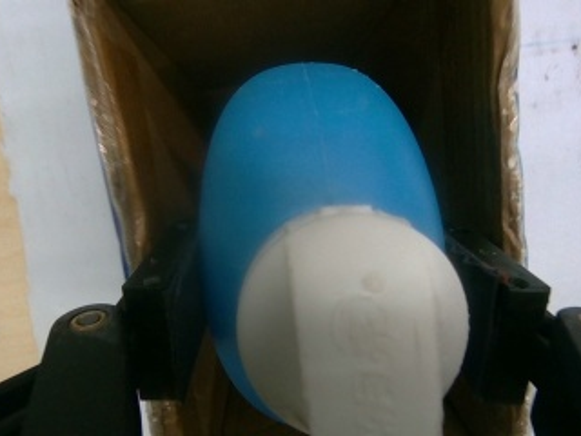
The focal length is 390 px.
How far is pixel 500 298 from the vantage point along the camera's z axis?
0.237ft

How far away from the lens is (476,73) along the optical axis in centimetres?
10.2

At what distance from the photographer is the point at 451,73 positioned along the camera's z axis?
4.53 inches

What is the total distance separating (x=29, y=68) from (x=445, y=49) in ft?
0.813

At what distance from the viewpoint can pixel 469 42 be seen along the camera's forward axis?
4.08 inches

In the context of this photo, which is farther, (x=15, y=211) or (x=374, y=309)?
(x=15, y=211)

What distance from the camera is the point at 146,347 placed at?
70 millimetres

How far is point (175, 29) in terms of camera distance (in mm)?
130

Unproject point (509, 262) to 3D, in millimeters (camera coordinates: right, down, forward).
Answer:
(42, 9, 77)

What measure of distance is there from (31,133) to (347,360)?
265 mm

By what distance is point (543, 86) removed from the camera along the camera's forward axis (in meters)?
0.258

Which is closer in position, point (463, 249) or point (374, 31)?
point (463, 249)

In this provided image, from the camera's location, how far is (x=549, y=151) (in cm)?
26.3

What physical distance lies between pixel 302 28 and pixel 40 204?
204 millimetres

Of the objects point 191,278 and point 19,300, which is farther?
point 19,300

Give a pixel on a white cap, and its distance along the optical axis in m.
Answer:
[356, 307], 0.056 m

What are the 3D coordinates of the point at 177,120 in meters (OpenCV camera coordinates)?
(-0.046, -0.039, 0.156)

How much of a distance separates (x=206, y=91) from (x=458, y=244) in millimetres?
184

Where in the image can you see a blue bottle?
[311, 198]
